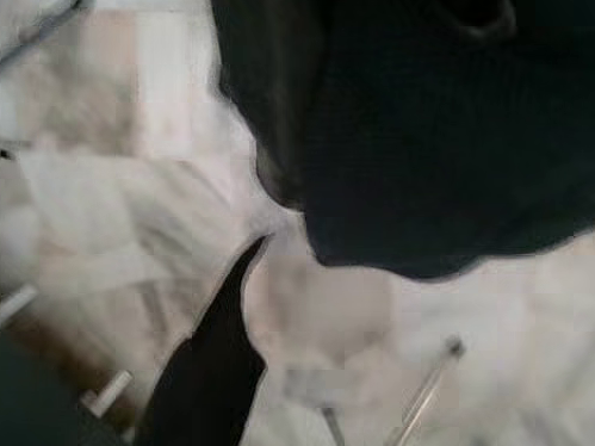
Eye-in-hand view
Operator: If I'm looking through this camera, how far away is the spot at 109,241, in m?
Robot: It's 1.273 m away.
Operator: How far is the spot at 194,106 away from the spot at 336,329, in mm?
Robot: Approximately 619 mm.
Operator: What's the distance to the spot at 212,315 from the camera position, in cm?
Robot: That's 73.3 cm.
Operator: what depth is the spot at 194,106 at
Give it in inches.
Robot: Maybe 39.3 in.
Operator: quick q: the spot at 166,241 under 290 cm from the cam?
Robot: yes
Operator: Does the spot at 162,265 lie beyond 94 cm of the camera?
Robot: yes
